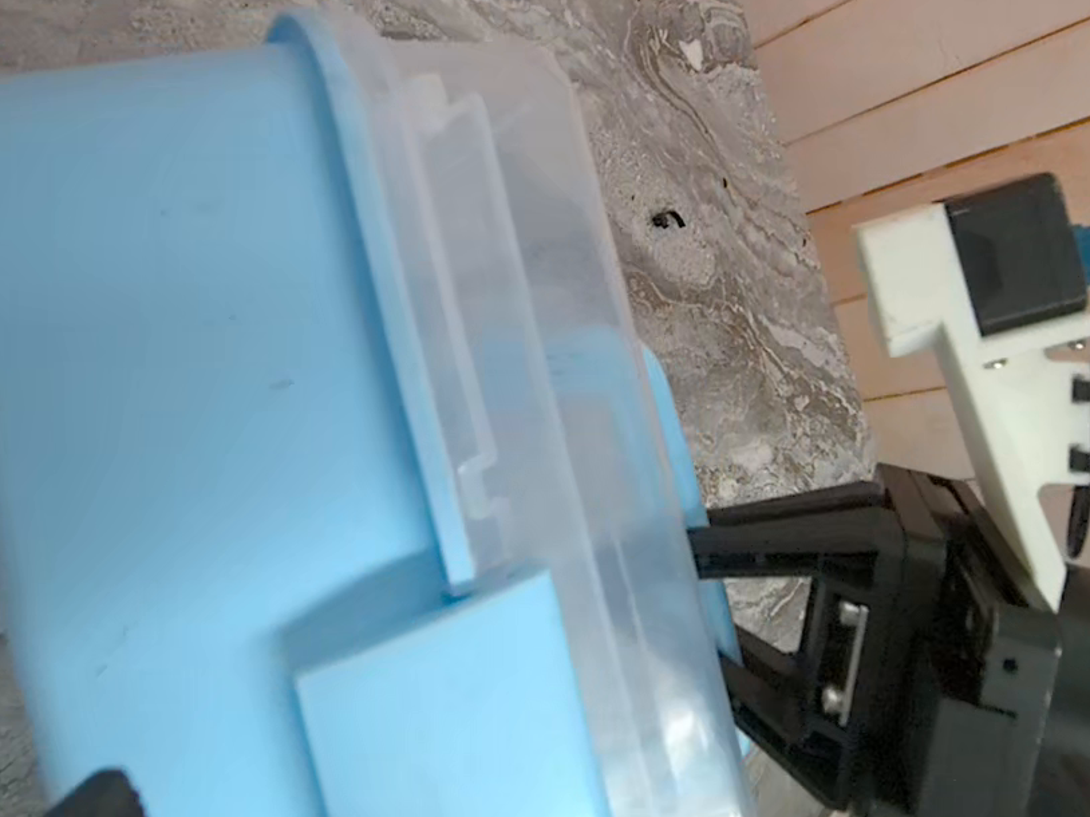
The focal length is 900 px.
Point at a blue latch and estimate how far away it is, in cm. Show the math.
Location: (439, 735)
Edge pixels: (325, 805), (591, 738)
Size in the image = √((591 - 325)² + (805 - 738)²) = 274 px
Real size ≈ 4.7 cm
Depth = focal length · real size / size in the image = 900 · 4.7 / 274 = 15.4 cm
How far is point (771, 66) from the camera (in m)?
0.66
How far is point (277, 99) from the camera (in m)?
0.17
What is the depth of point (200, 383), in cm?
15.4
